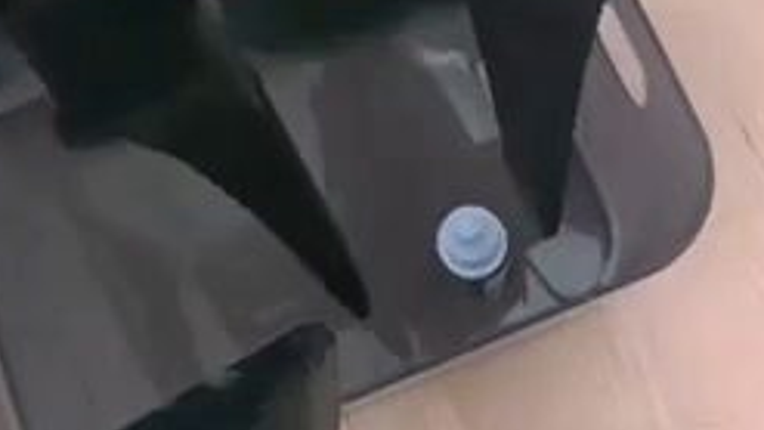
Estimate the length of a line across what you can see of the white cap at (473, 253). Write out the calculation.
Physical span ~ 2.0 cm
Endpoints: (473, 205), (473, 283)
Span in pixels = 283 - 205 = 78 px
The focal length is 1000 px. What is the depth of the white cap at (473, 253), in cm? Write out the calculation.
Distance = focal length * physical span / span in pixels = 1000 * 2.0 / 78 = 25.6 cm
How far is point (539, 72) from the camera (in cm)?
18.7
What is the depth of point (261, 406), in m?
0.083
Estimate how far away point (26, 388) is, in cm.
28.2
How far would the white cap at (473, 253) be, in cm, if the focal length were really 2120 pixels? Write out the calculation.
Distance = focal length * physical span / span in pixels = 2120 * 2.0 / 78 = 54.4 cm
